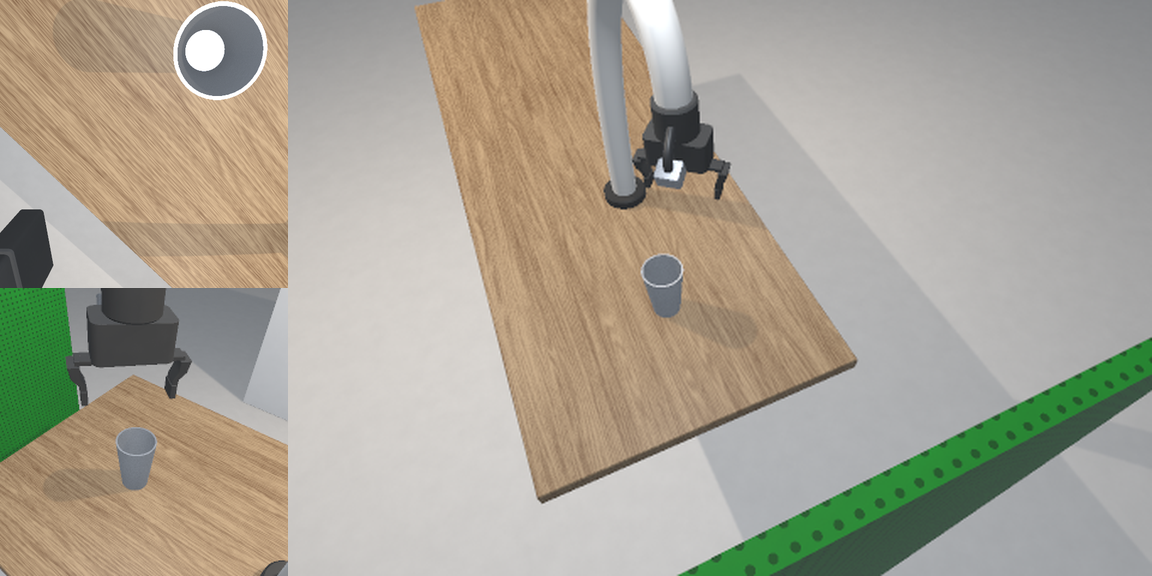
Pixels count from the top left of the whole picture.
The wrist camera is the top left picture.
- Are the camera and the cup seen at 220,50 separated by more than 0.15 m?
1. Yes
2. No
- 1.
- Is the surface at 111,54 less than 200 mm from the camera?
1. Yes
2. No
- 2.
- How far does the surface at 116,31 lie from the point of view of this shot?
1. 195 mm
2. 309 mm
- 2.
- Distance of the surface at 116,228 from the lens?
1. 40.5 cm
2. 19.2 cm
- 1.
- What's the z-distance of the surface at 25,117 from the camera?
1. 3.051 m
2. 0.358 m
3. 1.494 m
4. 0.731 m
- 2.
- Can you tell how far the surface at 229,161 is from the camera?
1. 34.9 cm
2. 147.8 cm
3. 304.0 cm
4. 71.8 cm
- 1.
